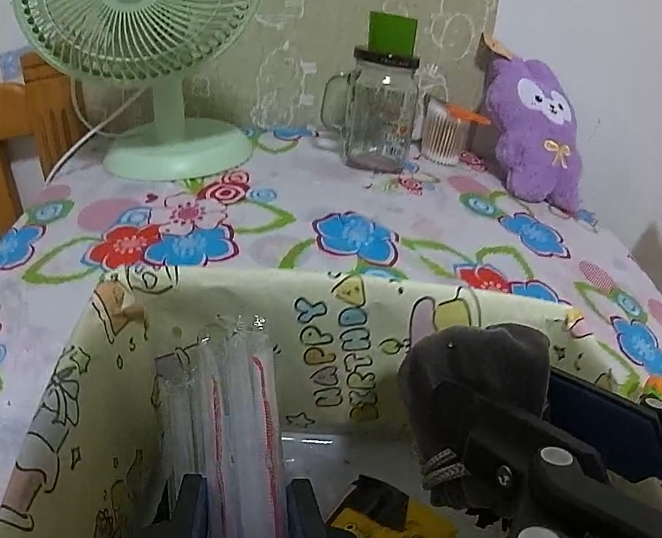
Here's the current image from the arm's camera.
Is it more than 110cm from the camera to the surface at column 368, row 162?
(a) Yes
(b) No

(b) No

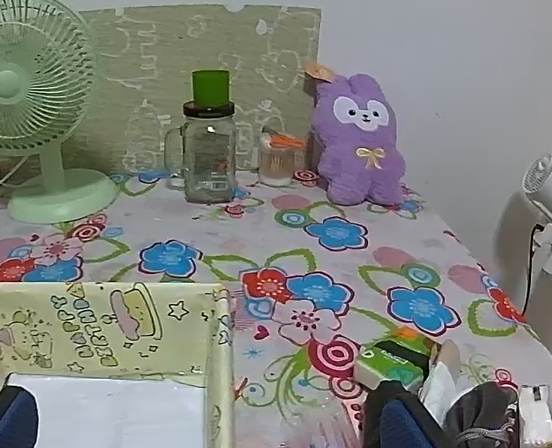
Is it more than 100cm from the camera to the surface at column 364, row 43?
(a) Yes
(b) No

(b) No

